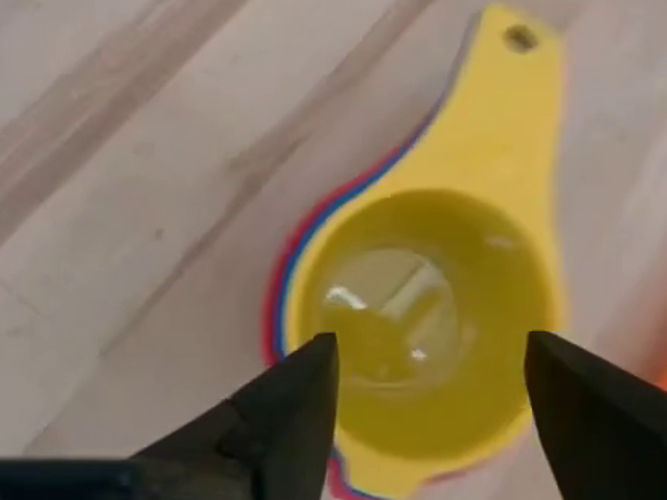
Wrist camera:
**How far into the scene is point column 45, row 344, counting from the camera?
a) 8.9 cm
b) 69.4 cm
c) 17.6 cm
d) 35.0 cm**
c

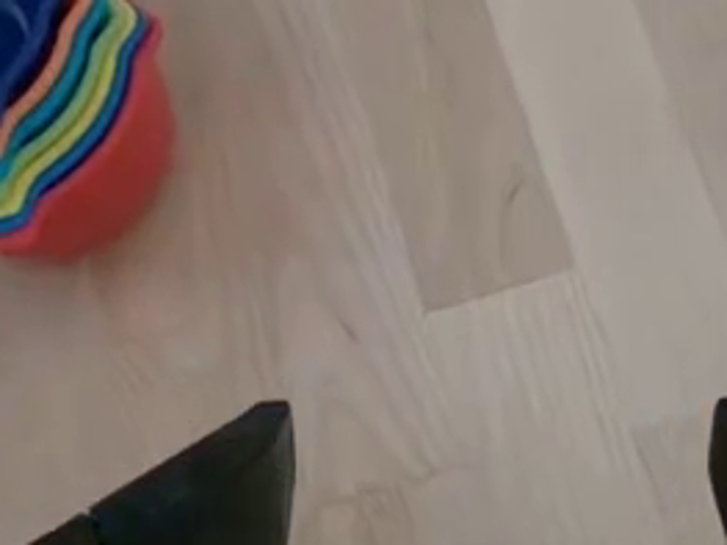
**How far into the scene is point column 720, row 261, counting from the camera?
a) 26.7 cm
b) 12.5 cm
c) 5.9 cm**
a

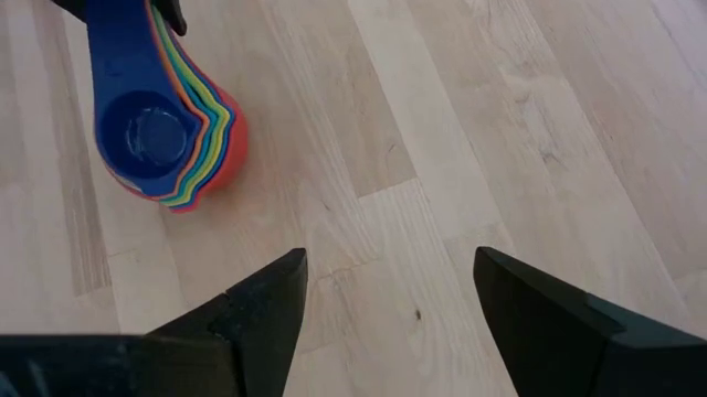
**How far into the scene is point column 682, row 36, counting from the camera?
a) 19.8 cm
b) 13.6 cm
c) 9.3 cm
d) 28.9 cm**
d

